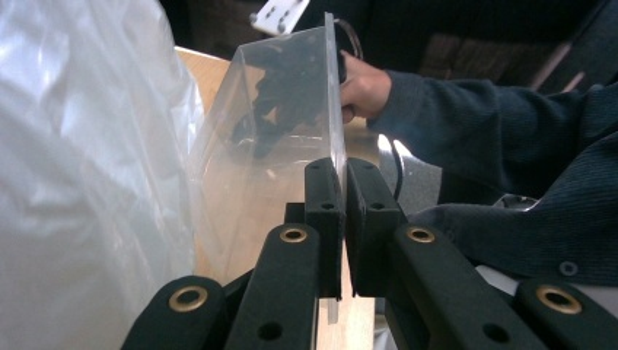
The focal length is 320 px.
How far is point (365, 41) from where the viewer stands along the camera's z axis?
4.008 ft

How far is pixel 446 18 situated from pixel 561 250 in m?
1.10

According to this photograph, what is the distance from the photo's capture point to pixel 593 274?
251mm

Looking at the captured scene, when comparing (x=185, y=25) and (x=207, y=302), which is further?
(x=185, y=25)

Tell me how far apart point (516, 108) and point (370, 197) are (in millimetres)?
372

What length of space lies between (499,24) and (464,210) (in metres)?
1.09

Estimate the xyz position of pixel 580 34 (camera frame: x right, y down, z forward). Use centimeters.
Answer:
(94.5, -49.1, 109.4)

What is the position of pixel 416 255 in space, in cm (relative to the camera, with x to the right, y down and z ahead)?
(2.2, 1.7, 6.6)

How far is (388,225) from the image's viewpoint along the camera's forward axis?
78mm

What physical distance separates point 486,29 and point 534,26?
15.5 cm

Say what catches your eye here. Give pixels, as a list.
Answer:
- thin clear wall (292,110)
- bag (79,159)

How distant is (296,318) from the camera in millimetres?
50

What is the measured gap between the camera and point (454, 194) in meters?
0.45

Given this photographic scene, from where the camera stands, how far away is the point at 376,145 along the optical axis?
43.3 cm

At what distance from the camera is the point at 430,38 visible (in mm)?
1179

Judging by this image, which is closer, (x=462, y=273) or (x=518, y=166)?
(x=462, y=273)

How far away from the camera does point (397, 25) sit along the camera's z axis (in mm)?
1167

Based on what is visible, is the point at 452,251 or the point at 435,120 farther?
the point at 435,120
